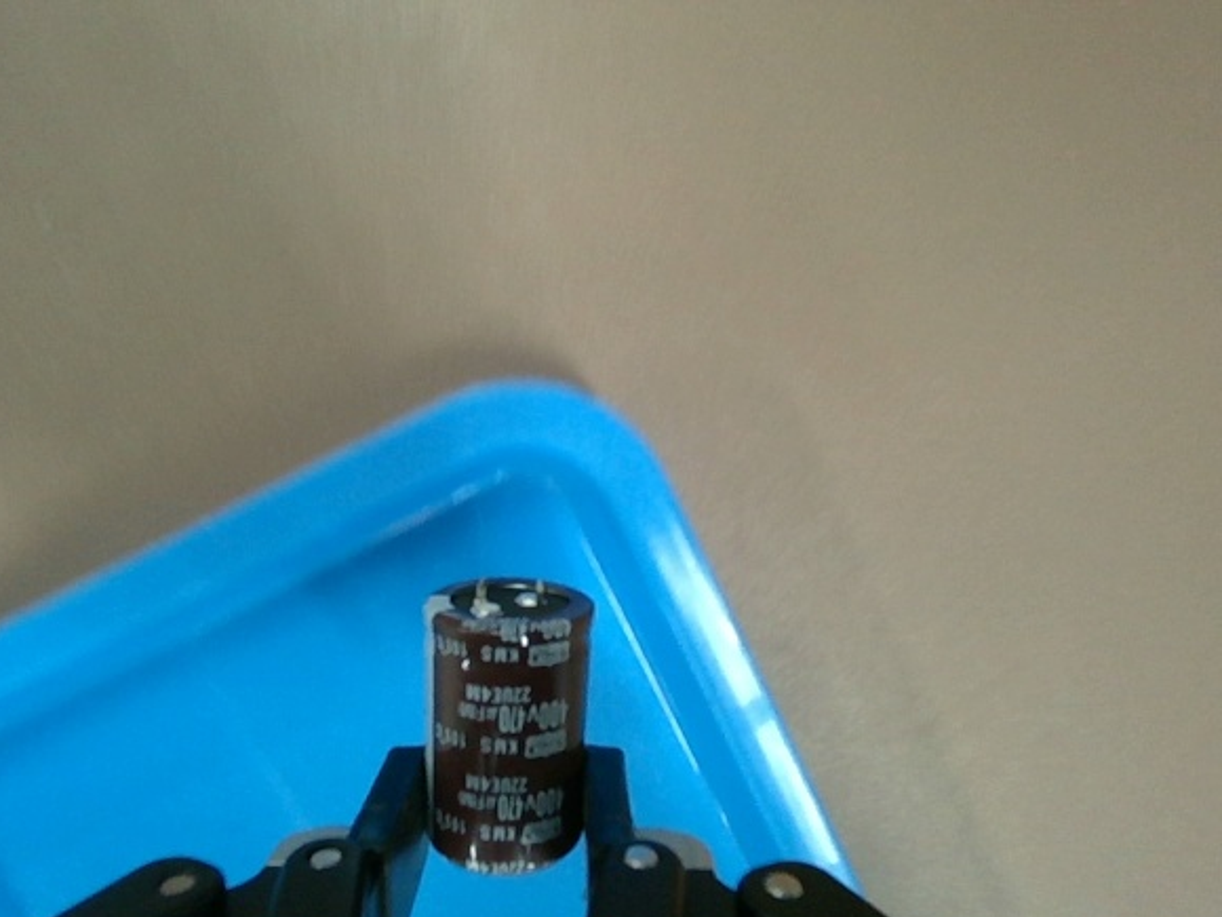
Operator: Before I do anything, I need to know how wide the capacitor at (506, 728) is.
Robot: ~2.7 cm
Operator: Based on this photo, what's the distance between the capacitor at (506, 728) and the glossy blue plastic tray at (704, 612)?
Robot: ~6.6 cm
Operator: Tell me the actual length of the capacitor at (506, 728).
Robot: ~5.2 cm
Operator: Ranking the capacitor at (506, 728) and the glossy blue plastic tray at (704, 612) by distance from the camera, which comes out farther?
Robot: the glossy blue plastic tray
